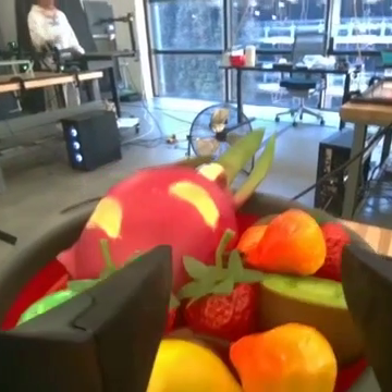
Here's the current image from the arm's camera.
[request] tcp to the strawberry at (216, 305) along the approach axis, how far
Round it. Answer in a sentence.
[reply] The strawberry at (216, 305) lies ahead of the gripper tips, along the gripper axis, by 2 cm.
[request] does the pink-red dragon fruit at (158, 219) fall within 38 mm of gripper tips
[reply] nope
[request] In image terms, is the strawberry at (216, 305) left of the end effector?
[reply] yep
